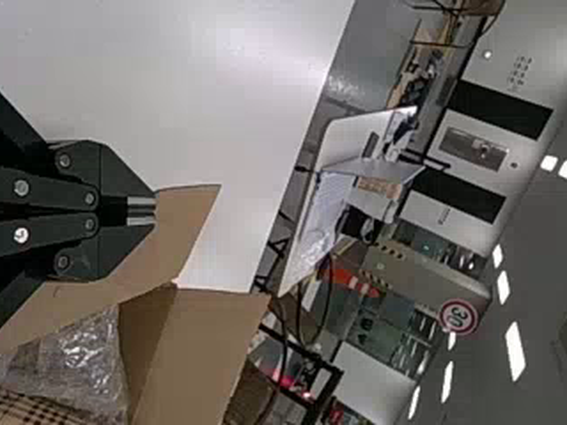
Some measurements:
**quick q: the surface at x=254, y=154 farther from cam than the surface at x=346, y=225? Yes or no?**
no

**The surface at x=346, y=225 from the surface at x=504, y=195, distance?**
9.53 m

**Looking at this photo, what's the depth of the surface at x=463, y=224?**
10.03 m

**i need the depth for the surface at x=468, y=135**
9.61 m

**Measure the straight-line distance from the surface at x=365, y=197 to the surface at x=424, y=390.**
9.89 m

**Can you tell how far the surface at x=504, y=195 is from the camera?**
9.43 m

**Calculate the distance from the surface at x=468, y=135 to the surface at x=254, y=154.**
10.51 m

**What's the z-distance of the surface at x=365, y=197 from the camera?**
1.48 m

